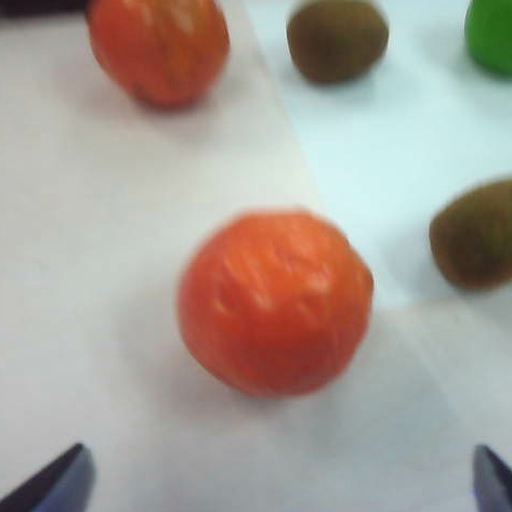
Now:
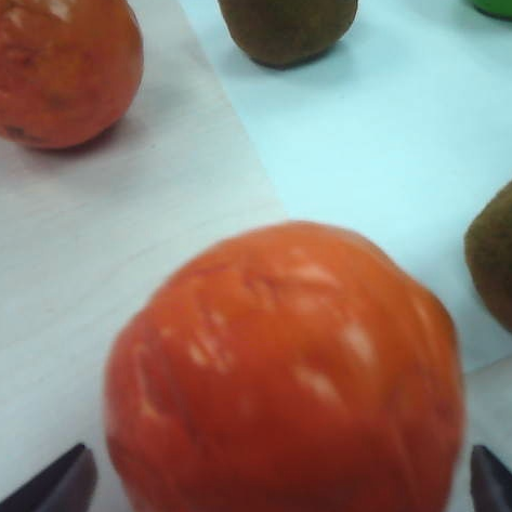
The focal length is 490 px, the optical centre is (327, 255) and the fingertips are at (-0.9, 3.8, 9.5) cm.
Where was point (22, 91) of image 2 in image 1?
[152, 67]
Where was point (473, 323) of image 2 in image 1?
[428, 274]
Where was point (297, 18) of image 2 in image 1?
[340, 55]
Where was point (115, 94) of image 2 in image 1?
[206, 80]
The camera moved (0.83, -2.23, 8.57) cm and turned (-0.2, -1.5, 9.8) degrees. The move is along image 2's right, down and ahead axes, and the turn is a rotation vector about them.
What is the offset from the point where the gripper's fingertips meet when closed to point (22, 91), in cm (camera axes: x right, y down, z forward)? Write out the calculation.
Same point in image 1: (152, 67)
Lens distortion: small
Corrected for the turn = (152, 67) rotated by (0.2, 1.5, -9.8) degrees = (137, 98)
Shift in x = 137 − 22 = 115 px
Pixels from centre = 137 − 327 = -190 px
Depth = (focal length × move right − pixels from centre × move ahead) / shift = (490 × 0.83 − (-190) × 8.57) / 115 = (406.7 − (-1628.3)) / 115 = 2035 / 115 = 17.7 cm
Right of the camera = (x − centre x) × depth / focal length = (22 − 327) × 17.7 / 490 = -11.0 cm
Down from the camera = (y − centre y) × depth / focal length = (91 − 255) × 17.7 / 490 = -5.9 cm
From the fingertips = (right, down, depth) − fingertips = (-11.0, -5.9, 17.7) − (-0.9, 3.8, 9.5) = (-10.1, -9.7, 8.2) cm
If I closed now, would that point be between the fingertips? no
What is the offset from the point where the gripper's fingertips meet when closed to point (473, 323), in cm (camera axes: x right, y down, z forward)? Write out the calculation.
Same point in image 1: (428, 274)
Lens distortion: small
Corrected for the turn = (428, 274) rotated by (0.2, 1.5, -9.8) degrees = (443, 254)
Shift in y = 254 − 323 = -69 px
Pixels from centre = 254 − 255 = -1 px
Depth = (focal length × move down − pixels from centre × move ahead) / shift = (490 × (-2.23) − (-1) × 8.57) / (-69) = (-1092.7 − (-8.57)) / (-69) = -1084.13 / (-69) = 15.7 cm
Right of the camera = (x − centre x) × depth / focal length = (473 − 327) × 15.7 / 490 = 4.7 cm
Down from the camera = (y − centre y) × depth / focal length = (323 − 255) × 15.7 / 490 = 2.2 cm
From the fingertips = (right, down, depth) − fingertips = (4.7, 2.2, 15.7) − (-0.9, 3.8, 9.5) = (5.6, -1.6, 6.2) cm
If I closed now, would that point be between the fingertips? no
